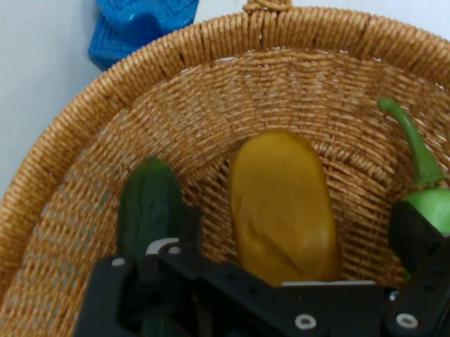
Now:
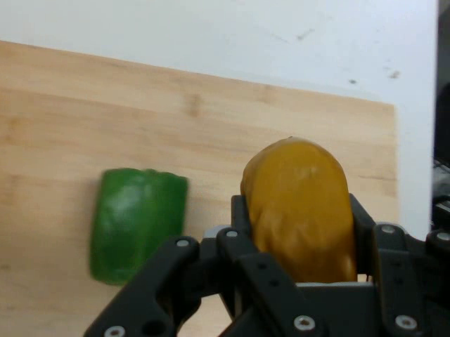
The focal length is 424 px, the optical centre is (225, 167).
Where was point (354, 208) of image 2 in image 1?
moved
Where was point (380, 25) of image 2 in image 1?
out of view
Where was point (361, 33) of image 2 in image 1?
out of view
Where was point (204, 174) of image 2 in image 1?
out of view
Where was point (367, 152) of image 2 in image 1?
out of view
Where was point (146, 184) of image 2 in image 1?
out of view
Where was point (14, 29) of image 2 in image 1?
out of view
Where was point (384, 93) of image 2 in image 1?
out of view
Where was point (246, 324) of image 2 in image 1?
on the gripper
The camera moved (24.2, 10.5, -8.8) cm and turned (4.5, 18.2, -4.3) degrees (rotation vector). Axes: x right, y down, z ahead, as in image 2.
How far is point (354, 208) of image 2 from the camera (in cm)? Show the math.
In image 1: it moved, so can't triangulate
Depth ≈ 17.2 cm
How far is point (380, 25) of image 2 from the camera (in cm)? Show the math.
In image 1: out of view, so can't triangulate
Depth ≈ 45.6 cm
